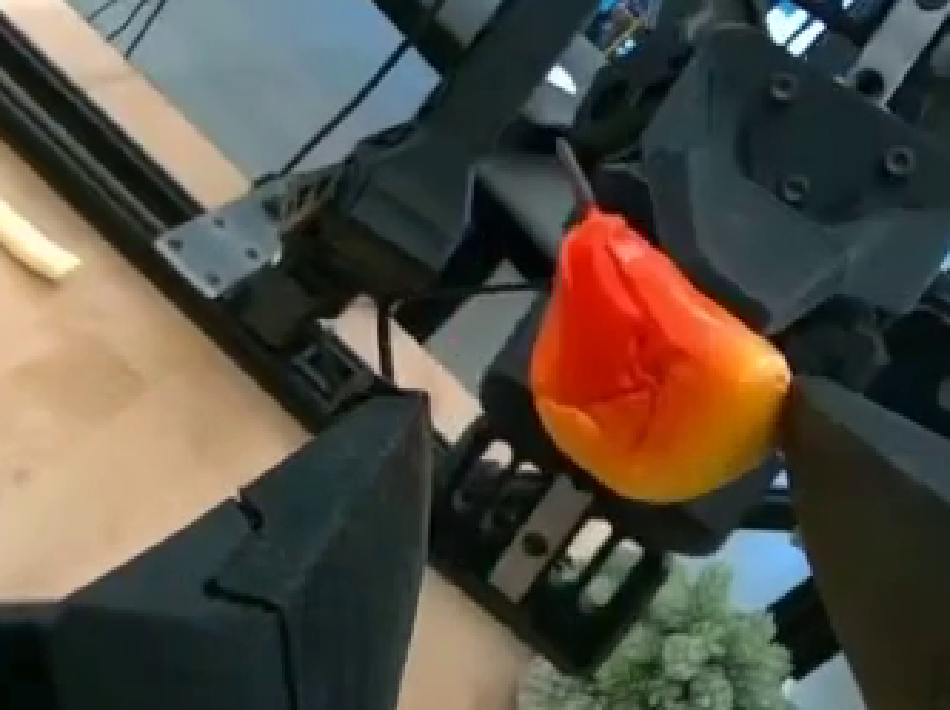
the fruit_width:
31 mm
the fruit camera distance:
107 mm
